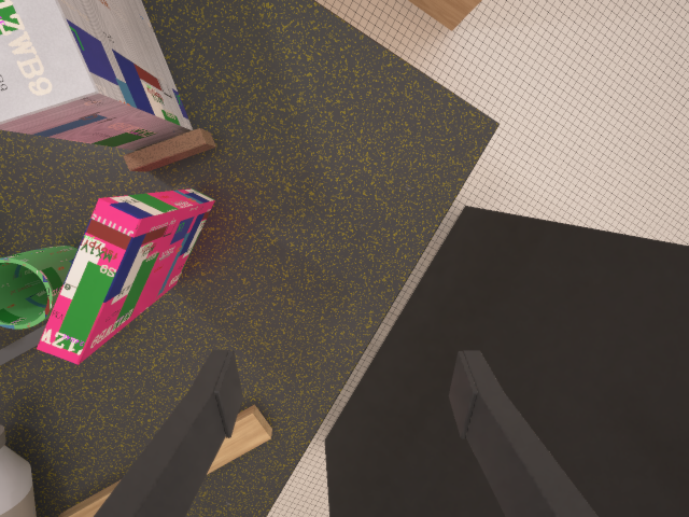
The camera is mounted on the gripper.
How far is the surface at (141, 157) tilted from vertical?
Roughly 90 deg
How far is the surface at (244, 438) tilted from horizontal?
Roughly 0 deg
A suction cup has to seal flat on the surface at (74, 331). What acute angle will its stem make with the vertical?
Roughly 0 deg
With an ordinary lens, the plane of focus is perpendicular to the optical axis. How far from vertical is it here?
Roughly 76 deg
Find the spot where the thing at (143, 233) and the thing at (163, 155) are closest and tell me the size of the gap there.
Roughly 2.6 cm
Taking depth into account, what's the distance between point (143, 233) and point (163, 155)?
Roughly 11.9 cm
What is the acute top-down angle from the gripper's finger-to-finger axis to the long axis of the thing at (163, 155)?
Roughly 19 deg
